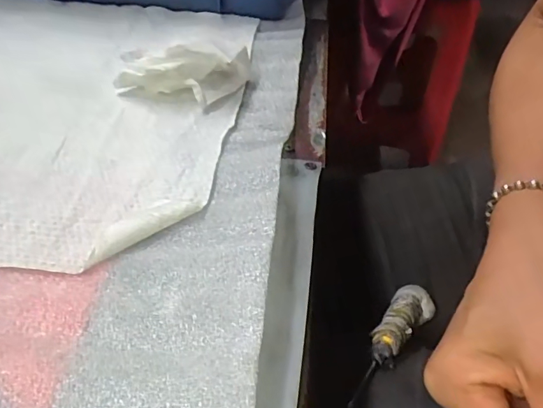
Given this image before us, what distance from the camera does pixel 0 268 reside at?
223mm

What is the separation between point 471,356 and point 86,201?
0.21 meters

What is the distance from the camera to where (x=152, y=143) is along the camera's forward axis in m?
0.29

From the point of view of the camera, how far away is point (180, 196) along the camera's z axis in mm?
245

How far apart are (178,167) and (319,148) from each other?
93 millimetres

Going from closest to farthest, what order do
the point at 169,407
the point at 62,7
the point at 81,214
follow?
the point at 169,407 → the point at 81,214 → the point at 62,7

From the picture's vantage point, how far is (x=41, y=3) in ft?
1.39

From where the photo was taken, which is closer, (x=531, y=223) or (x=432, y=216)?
(x=531, y=223)

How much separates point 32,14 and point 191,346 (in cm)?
36.2

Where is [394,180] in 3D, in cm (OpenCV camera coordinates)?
(10.3, -1.9, 38.9)

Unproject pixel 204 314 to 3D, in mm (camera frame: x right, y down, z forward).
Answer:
(-28, 46, 191)

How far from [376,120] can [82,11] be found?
2.473ft

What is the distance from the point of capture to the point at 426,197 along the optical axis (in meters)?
0.38

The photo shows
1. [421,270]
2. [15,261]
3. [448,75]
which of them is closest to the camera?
[15,261]

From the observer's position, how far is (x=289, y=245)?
24.1 cm

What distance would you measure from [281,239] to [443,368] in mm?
97

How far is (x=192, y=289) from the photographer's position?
0.20m

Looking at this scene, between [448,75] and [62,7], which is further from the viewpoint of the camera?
[448,75]

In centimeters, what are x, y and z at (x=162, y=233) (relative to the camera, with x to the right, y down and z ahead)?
(-5.3, 1.4, 22.9)

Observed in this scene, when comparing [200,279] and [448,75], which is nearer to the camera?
[200,279]

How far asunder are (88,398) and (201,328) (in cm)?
4.9

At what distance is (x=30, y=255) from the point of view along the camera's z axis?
8.97 inches

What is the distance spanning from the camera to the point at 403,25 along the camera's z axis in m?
0.90
